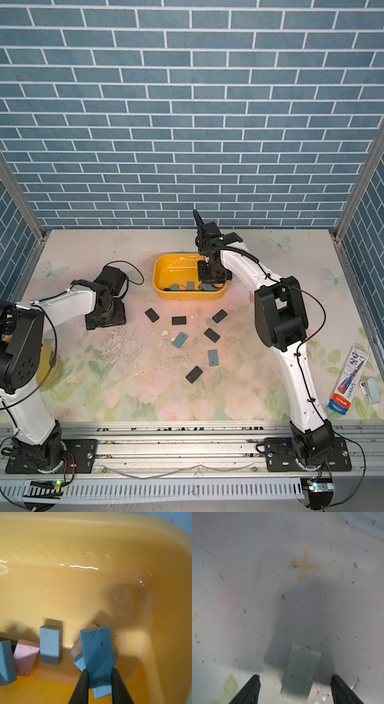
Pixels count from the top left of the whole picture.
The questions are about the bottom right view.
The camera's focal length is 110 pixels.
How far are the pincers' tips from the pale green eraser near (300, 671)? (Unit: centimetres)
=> 0.7
